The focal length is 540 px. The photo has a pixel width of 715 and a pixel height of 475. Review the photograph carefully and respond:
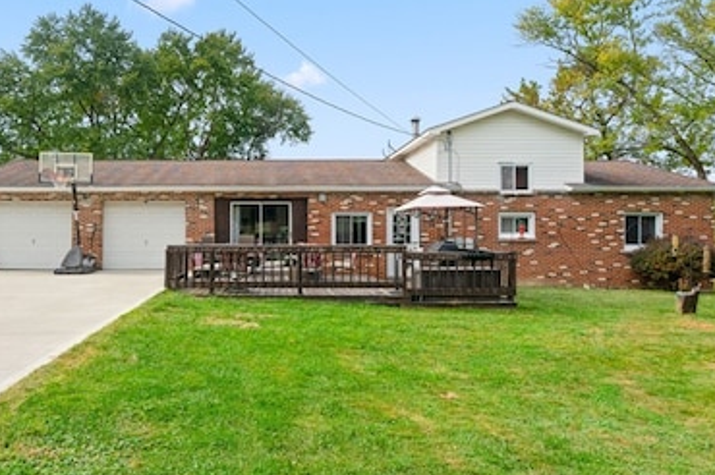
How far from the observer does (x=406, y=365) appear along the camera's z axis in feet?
18.6

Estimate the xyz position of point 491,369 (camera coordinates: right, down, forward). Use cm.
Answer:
(130, 133, 574)

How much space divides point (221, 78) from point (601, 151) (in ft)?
71.8

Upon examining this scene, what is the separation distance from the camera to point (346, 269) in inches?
441

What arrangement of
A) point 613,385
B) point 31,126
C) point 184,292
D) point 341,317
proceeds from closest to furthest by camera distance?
1. point 613,385
2. point 341,317
3. point 184,292
4. point 31,126

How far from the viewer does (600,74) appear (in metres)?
24.5

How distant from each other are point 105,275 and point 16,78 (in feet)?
79.9

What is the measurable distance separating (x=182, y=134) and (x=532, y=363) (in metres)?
30.6

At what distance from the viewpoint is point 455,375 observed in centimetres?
545

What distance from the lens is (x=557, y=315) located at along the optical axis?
9.75m

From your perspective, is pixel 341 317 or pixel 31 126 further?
pixel 31 126

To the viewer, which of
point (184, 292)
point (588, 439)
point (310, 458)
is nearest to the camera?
point (310, 458)

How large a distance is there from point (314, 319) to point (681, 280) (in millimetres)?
11051

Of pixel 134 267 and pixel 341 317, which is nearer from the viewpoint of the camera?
pixel 341 317

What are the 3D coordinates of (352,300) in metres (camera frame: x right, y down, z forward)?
(-0.16, 1.18, 10.27)

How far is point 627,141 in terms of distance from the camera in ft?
83.2

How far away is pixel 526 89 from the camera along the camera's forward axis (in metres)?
30.2

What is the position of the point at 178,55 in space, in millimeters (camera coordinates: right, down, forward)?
(-11550, -11741, 32839)

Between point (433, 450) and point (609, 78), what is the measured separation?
2374 centimetres

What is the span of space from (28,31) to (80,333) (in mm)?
32771

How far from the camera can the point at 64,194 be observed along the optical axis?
48.7 ft

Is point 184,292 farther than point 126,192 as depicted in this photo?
No

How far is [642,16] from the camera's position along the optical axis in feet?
78.8
